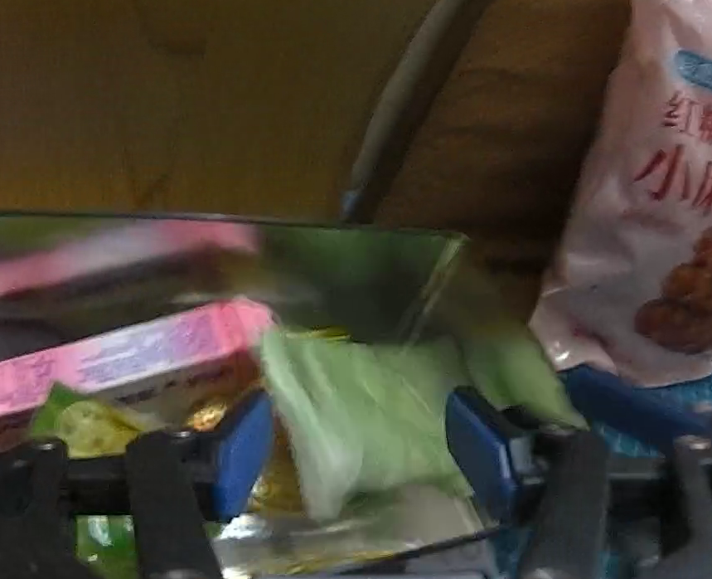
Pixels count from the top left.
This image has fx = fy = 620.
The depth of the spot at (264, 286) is 23.4 cm.
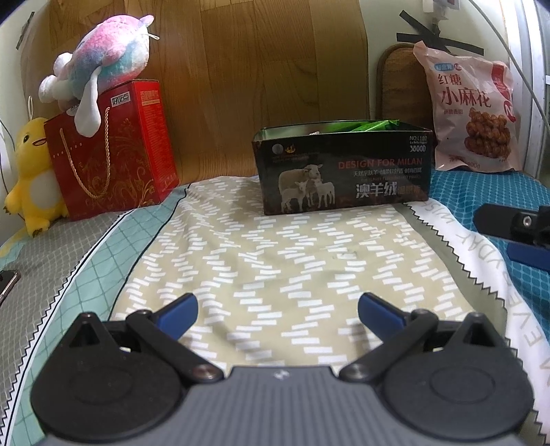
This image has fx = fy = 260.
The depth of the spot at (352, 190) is 26.2 cm.
